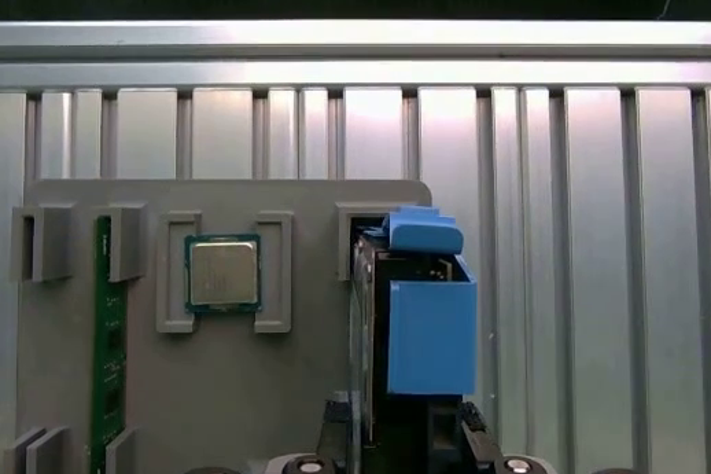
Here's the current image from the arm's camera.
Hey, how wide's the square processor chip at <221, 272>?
Somewhere near 0.036 m.

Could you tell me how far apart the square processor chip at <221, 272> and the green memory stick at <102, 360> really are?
About 0.066 m.

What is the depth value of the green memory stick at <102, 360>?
I'd estimate 0.248 m.

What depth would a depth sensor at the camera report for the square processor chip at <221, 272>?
That's 0.260 m.

